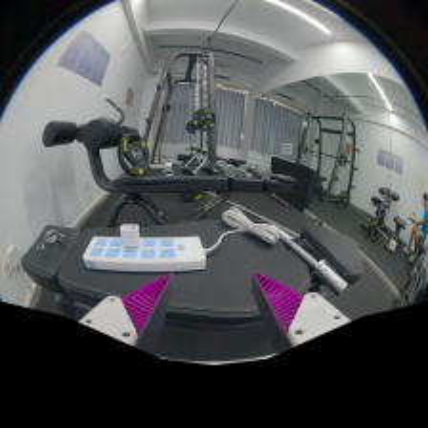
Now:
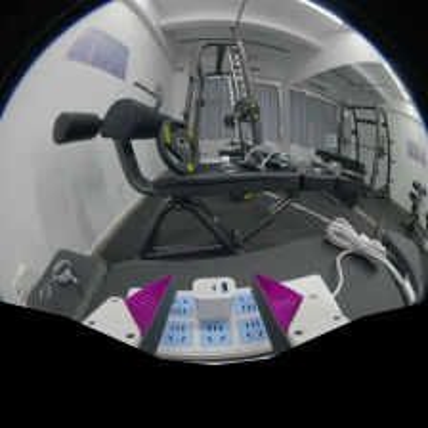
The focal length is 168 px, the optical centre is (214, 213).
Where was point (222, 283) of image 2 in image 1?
[133, 226]
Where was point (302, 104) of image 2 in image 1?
[267, 112]
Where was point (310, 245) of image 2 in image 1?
[208, 224]
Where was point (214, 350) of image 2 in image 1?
[127, 261]
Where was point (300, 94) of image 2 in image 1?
[267, 103]
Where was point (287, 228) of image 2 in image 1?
hidden
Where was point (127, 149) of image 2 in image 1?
[95, 154]
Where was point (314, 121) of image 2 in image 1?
[276, 129]
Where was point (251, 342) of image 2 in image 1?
[144, 259]
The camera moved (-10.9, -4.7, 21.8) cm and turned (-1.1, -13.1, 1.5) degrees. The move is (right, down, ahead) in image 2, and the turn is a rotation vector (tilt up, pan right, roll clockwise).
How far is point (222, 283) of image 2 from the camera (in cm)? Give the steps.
Same point in image 1: (133, 226)
Lens distortion: too large to triangulate
Depth by eye ≈ 16.5 cm
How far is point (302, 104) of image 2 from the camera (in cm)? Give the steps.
Same point in image 1: (267, 112)
Lens distortion: too large to triangulate
Depth by eye ≈ 351.8 cm
